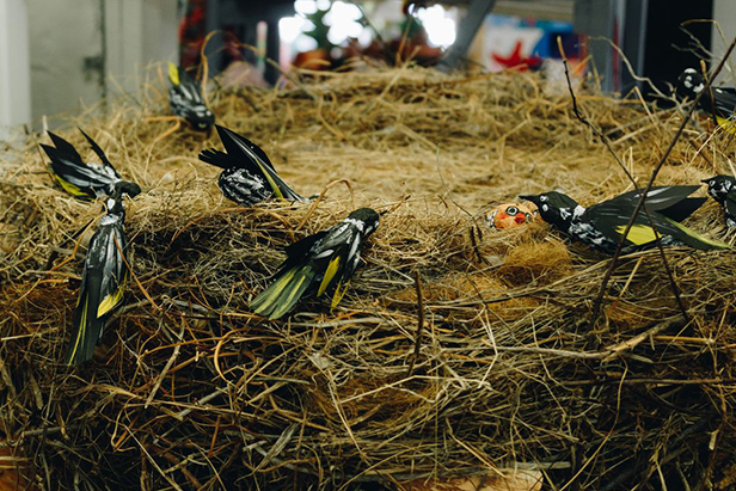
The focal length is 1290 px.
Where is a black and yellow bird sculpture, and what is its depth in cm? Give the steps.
Location: (618, 220)
Opposite edges: (519, 197), (730, 247)
Apparent span = sqrt((730 - 519)^2 + (247 - 197)^2) = 217 px
Physical span ≈ 20.5 cm
Depth = focal length * physical span / apparent span = 1290 * 20.5 / 217 = 121.9 cm
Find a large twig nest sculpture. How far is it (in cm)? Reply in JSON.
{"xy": [423, 335], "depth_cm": 118.5}
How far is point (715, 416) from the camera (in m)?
1.217
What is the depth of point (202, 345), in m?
1.204
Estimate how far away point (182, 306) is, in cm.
121.6
